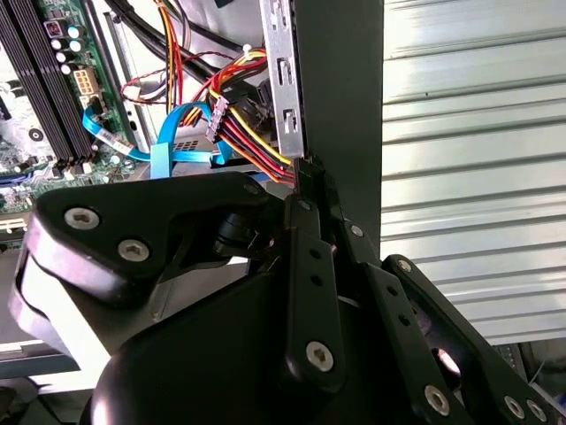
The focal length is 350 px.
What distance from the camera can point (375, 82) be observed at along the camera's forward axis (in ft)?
0.496

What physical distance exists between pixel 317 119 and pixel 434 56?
21.5cm

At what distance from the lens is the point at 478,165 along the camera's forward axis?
36.7 centimetres

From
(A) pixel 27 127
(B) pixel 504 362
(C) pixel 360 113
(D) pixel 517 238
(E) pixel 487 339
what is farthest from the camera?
(E) pixel 487 339

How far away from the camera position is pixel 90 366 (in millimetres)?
67

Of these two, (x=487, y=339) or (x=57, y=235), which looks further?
(x=487, y=339)

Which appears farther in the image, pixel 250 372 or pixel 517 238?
pixel 517 238

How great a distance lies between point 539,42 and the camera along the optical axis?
0.307 meters

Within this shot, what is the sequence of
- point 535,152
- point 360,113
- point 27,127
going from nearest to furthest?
point 360,113
point 27,127
point 535,152

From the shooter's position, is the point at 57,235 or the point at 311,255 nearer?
the point at 57,235

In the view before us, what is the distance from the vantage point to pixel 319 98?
0.156 m

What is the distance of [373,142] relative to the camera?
166mm

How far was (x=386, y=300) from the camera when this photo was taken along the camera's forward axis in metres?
0.089

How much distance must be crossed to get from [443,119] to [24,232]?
1.444 ft

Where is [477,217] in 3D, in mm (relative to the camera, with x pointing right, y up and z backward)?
(225, -8, -401)

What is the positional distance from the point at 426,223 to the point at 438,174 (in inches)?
2.43

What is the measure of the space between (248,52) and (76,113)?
0.172 m

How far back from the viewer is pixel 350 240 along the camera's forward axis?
119mm

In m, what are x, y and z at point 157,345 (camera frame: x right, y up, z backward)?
(-0.022, -0.024, -0.062)

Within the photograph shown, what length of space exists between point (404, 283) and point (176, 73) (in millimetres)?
208

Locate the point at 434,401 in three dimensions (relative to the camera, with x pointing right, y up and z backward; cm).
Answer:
(2.9, -3.7, -6.7)

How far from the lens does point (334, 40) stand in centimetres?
14.3
